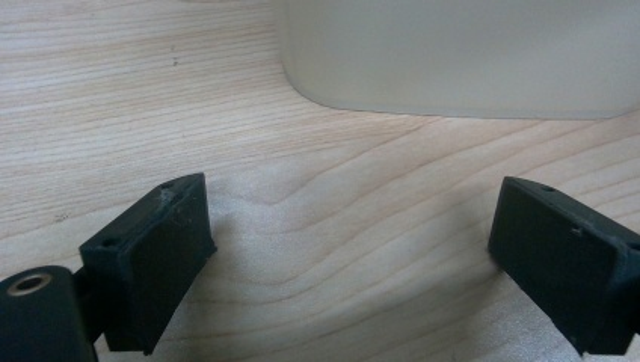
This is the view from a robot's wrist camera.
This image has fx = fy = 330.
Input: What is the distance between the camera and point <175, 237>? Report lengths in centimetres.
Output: 7.2 cm
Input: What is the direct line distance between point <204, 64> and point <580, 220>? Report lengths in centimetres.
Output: 13.4 cm
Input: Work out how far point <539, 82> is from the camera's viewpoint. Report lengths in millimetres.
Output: 108 mm
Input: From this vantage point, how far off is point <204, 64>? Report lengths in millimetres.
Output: 135 mm
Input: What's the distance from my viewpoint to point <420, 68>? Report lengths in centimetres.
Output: 10.6 cm
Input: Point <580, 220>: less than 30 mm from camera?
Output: no
